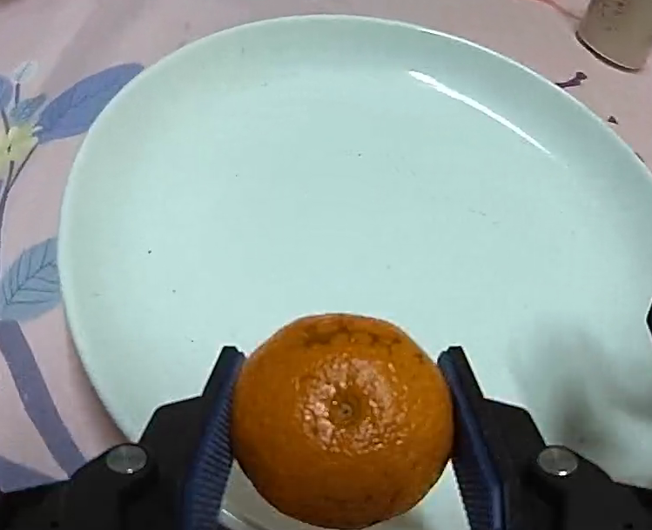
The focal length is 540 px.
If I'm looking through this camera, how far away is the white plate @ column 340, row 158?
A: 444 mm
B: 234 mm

B

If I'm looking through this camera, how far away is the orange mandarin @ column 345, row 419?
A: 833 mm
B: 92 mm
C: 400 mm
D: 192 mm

B

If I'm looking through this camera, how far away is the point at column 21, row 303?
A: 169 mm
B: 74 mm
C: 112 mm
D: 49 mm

A

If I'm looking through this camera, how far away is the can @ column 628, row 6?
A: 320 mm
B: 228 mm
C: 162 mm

A

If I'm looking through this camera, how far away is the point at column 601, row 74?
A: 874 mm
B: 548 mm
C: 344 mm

C

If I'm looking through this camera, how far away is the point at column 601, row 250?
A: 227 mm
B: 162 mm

A

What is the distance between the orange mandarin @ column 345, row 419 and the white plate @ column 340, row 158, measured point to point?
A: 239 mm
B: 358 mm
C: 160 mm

C

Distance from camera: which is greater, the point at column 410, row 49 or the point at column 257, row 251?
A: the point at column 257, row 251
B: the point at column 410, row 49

B

